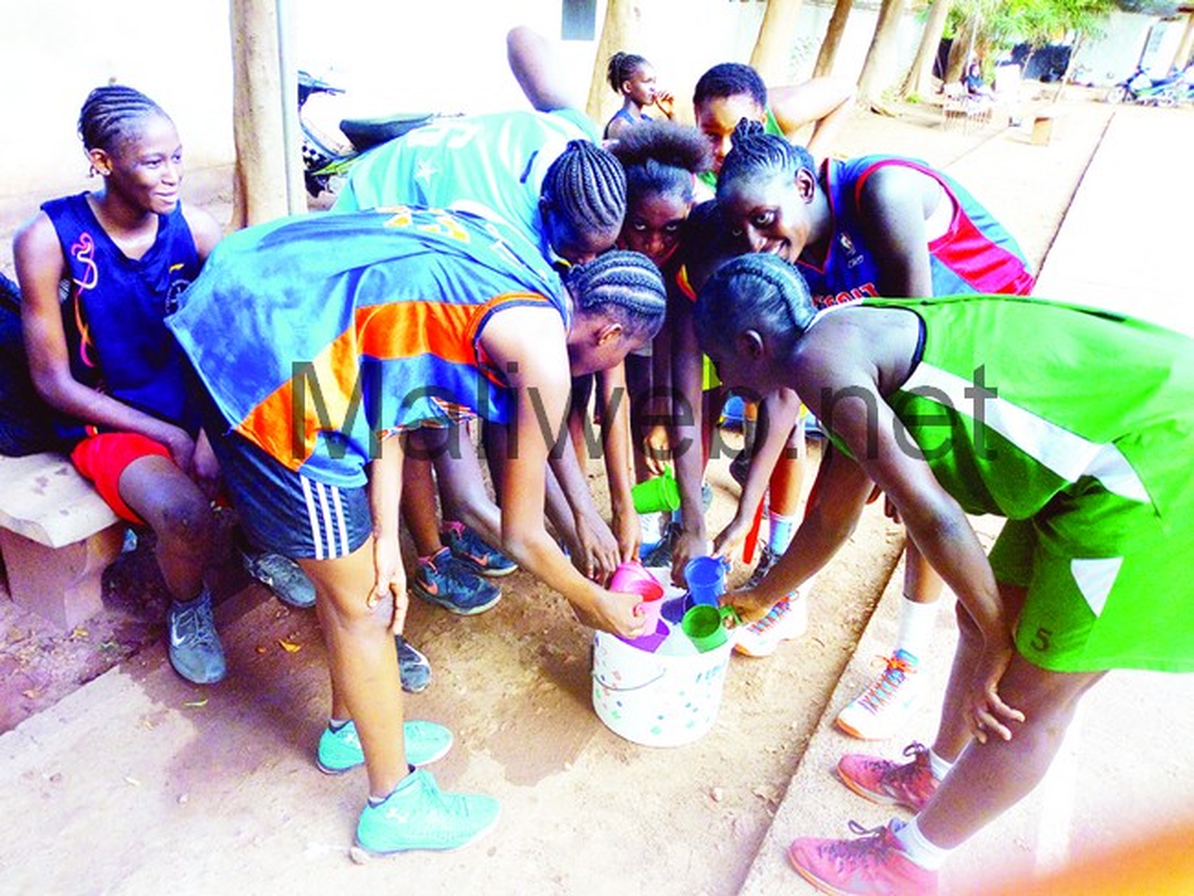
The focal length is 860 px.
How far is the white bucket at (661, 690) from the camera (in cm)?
214.5
